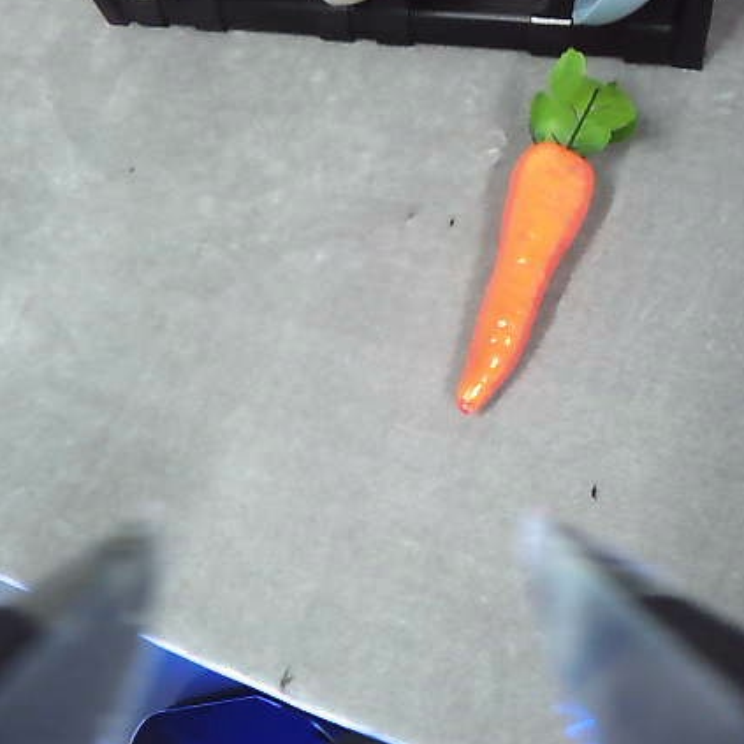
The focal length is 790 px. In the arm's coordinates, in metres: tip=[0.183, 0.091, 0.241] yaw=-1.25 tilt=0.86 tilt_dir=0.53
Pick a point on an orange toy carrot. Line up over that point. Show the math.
Orange toy carrot: at (583, 113)
Going straight down, the gripper lands at: (471, 684)
Error right in the picture ≈ 0.074 m
Error up in the picture ≈ 0.252 m
Picture right, in the arm's axes = (cos(yaw), sin(yaw)) = (cos(-1.25), sin(-1.25)) = (0.315, -0.949)
Picture up, in the arm's axes = (-sin(yaw), cos(yaw)) = (0.949, 0.315)
Move = error right × picture right + error up × picture up = 0.074 × (0.315, -0.949) + 0.252 × (0.949, 0.315) = (0.262, 0.009) m
New position = tip + move = (0.183, 0.091) + (0.262, 0.009) = (0.445, 0.100) m
Length of the move = √(0.262² + 0.009²) = 0.262 m
Lined up already (within 0.02 m)? 0.262 ≥ 0.02, so no
